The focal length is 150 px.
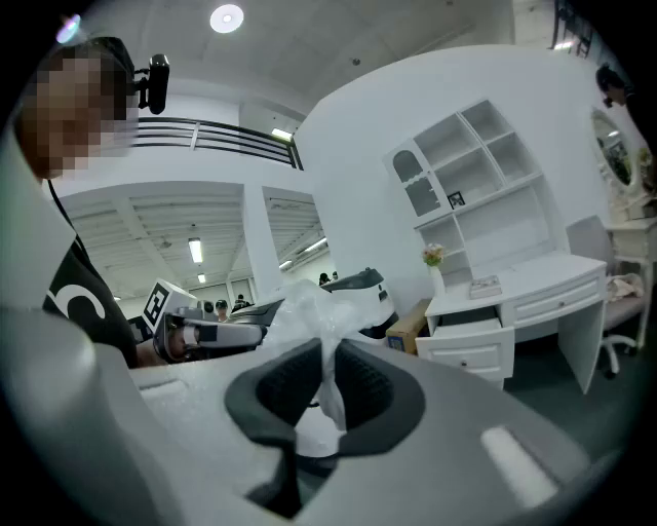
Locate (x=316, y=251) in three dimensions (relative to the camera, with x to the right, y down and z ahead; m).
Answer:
(-0.425, -0.359, 5.079)

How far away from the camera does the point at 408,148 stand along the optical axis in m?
0.98

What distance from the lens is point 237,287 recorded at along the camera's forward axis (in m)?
5.75

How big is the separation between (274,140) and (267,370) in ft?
11.15

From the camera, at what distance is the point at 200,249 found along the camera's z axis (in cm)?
241.9

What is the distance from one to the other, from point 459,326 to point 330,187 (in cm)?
200.6

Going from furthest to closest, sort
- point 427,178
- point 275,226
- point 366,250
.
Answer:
point 275,226 → point 366,250 → point 427,178

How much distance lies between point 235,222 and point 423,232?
2989 millimetres

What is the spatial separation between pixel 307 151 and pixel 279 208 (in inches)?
43.37

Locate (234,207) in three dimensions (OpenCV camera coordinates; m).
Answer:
(-1.546, -0.897, 2.216)

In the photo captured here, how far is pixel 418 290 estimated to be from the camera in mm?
1347

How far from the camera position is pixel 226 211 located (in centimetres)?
222.4

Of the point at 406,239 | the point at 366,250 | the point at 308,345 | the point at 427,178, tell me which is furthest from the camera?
the point at 366,250

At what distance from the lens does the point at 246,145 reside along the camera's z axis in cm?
197.5

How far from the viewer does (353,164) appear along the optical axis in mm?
1653

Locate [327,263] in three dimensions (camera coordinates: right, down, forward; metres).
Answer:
(-0.051, 0.048, 4.988)

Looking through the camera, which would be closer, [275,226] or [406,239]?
[406,239]

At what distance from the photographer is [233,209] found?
88.83 inches

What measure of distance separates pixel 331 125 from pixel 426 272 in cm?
226.4

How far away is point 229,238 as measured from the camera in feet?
10.20

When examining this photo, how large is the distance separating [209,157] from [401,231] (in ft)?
7.45

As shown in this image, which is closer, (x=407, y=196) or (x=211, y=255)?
(x=407, y=196)

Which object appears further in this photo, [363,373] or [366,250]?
[366,250]
